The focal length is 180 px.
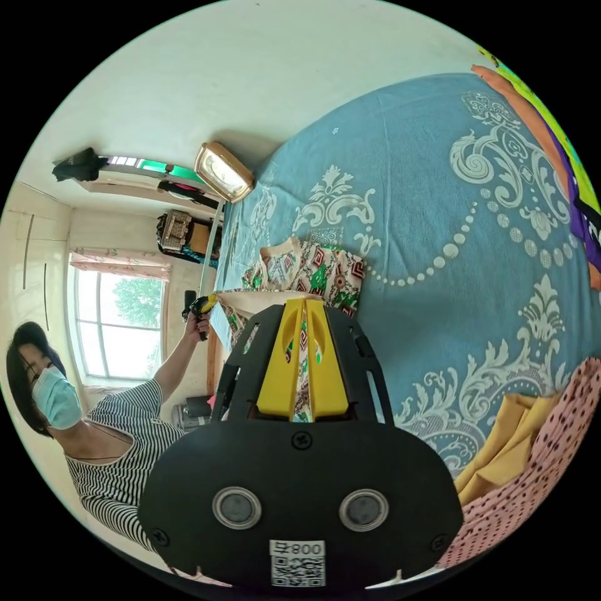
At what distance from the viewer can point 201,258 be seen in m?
2.71

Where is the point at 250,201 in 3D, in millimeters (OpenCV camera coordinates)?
(-316, -617, 917)

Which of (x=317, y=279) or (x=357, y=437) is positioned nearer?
(x=357, y=437)

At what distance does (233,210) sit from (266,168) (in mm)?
506

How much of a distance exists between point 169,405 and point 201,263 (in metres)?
3.81

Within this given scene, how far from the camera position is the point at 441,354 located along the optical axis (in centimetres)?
19.4

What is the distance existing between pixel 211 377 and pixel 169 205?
13.333 feet

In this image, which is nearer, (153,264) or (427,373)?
(427,373)

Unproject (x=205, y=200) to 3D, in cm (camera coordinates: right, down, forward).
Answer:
(-82.7, -88.6, 119.9)

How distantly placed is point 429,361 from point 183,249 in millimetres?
3255

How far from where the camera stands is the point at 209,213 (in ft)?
7.21

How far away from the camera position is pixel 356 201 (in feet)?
1.11

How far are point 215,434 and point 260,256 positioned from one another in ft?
2.15

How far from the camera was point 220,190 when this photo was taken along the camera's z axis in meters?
1.07

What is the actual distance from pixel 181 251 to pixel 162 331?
206.1 cm

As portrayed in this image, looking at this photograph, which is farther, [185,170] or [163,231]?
[163,231]

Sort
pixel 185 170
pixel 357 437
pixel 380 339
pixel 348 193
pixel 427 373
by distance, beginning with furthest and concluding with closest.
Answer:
pixel 185 170 → pixel 348 193 → pixel 380 339 → pixel 427 373 → pixel 357 437

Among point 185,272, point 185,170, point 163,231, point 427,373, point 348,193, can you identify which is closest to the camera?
point 427,373

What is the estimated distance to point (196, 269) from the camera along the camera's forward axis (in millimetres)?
3311

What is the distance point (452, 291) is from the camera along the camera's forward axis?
191 millimetres

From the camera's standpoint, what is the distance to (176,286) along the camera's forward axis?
314.1 centimetres

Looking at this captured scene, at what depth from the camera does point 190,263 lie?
3.20m

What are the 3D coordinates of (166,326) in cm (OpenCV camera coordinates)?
(-308.2, 50.1, 324.2)
